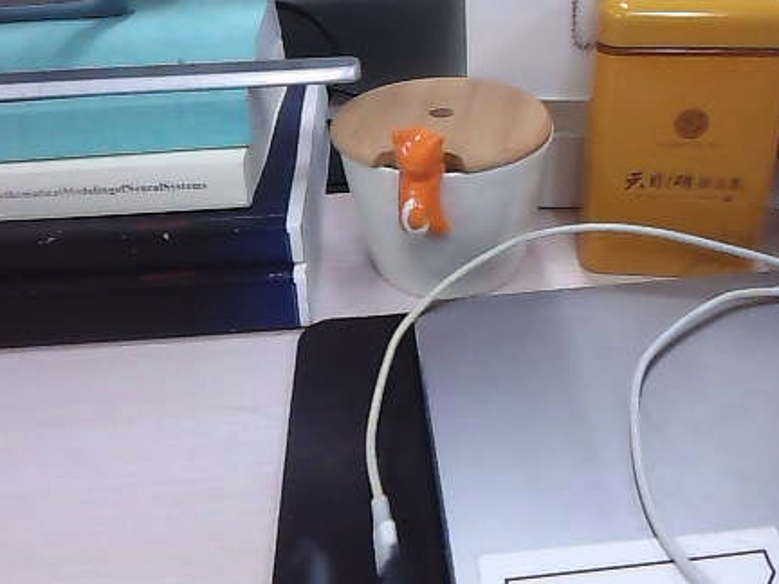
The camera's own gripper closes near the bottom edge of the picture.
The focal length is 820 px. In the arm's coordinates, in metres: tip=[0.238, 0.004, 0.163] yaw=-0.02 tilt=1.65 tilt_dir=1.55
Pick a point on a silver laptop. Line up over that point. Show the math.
Silver laptop: pixel (714, 444)
Going straight down, the gripper lands: below the image
Offset right in the image: about 0.098 m
Offset up in the image: about 0.159 m
Image right, in the arm's axes = (cos(yaw), sin(yaw)) = (cos(-0.02), sin(-0.02)) = (1.000, -0.020)
Image up, in the arm's axes = (-sin(yaw), cos(yaw)) = (0.020, 1.000)
Move = offset right * image right + offset up * image up = 0.098 * (1.000, -0.020) + 0.159 * (0.020, 1.000) = (0.101, 0.157) m
Target = tip + move = (0.238, 0.004) + (0.101, 0.157) = (0.339, 0.161) m
Length of the move = sqrt(0.101^2 + 0.157^2) = 0.187 m
Lined up to begin with (within 0.02 m)? 0.187 >= 0.02, so no
